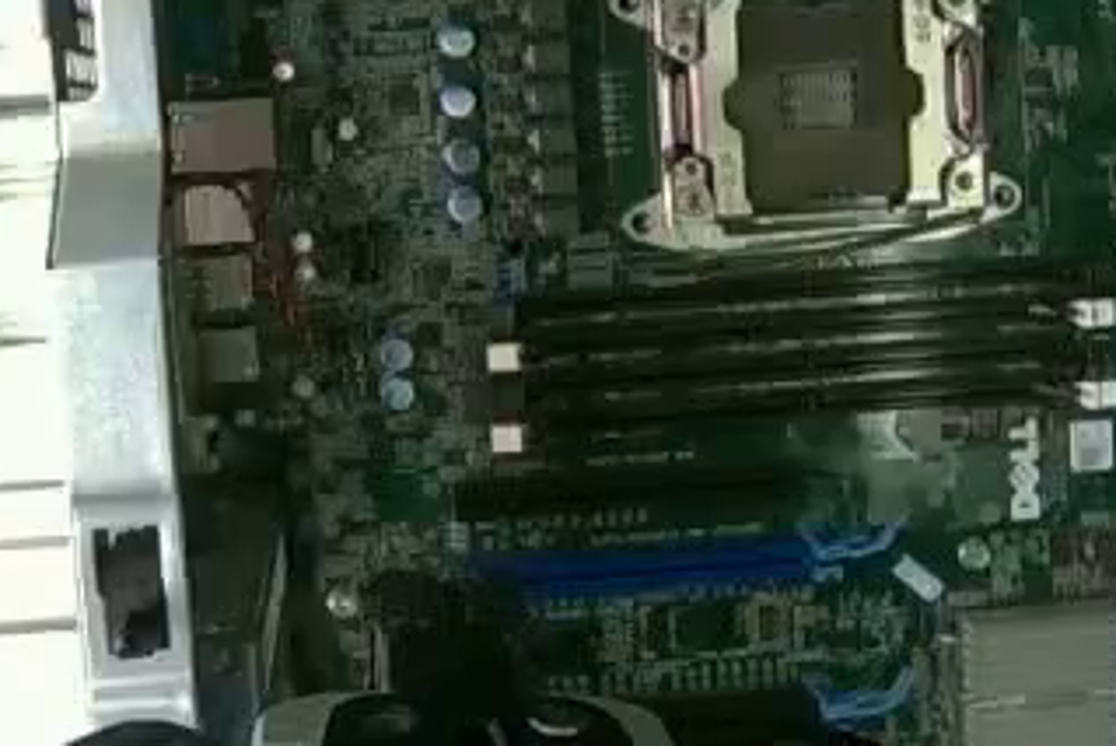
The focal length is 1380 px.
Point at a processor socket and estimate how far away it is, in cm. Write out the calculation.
Position in the image: (820, 78)
Edges: (655, 107), (979, 86)
Span in pixels = √((979 − 655)² + (107 − 86)²) = 325 px
Real span ≈ 8.4 cm
Depth = focal length × real span ÷ span in pixels = 1380 × 8.4 ÷ 325 = 35.7 cm
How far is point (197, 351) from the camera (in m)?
0.34
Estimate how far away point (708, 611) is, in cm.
36.1
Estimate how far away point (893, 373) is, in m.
0.36
